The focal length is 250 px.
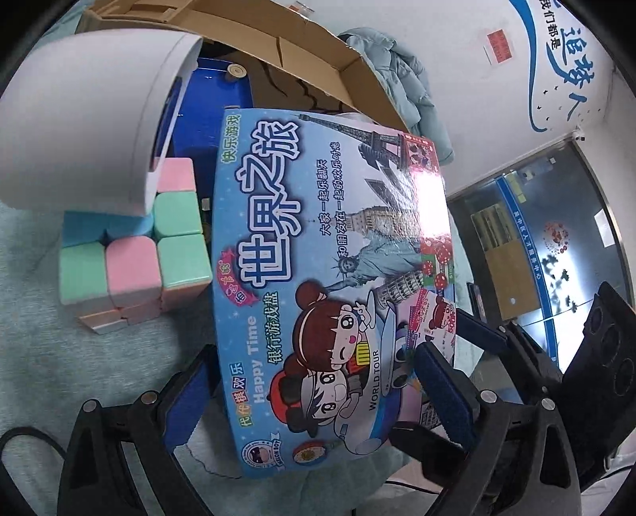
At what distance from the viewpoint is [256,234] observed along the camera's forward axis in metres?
0.092

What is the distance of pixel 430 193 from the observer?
12.5 cm

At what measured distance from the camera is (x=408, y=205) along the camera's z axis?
0.387 ft

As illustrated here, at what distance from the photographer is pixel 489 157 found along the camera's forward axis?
5.501 ft

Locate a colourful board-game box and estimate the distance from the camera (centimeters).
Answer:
(330,258), 10.2 centimeters

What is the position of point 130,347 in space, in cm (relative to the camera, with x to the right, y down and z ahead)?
(-8.5, 3.3, 8.5)

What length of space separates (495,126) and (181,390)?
7.251 ft

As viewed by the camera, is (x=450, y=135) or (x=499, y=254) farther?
(x=499, y=254)

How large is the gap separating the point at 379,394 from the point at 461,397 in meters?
0.045

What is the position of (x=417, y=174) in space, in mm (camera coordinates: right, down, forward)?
(57, -57, 123)

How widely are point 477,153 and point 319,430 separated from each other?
2.351 m

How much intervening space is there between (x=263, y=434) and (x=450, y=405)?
78 millimetres

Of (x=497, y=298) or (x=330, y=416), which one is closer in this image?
(x=330, y=416)

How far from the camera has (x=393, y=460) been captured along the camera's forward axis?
173 millimetres

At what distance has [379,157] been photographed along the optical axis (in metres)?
0.115

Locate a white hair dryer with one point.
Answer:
(92, 119)

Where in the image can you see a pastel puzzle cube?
(135, 254)

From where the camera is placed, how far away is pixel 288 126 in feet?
0.326

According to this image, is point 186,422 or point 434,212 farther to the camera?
point 434,212

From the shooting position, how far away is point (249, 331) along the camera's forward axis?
0.089 metres
